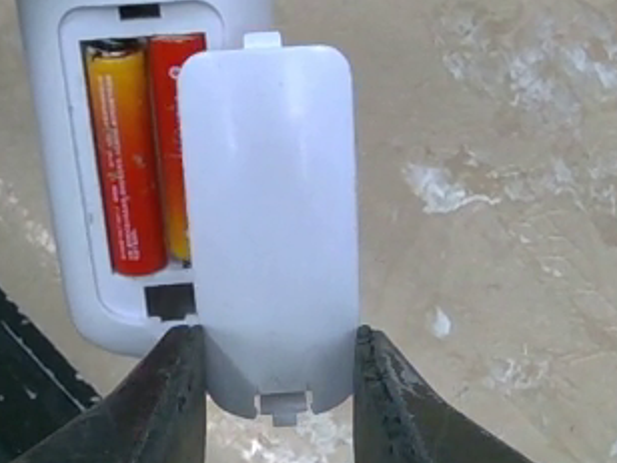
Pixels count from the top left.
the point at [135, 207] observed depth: 154 mm
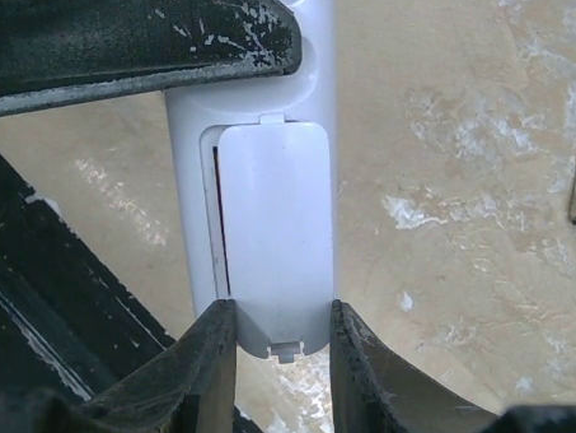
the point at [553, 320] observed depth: 289 mm
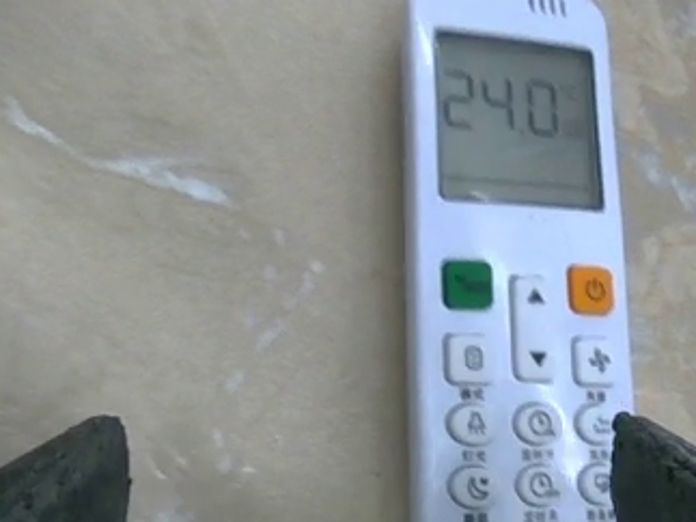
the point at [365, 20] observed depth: 209 mm
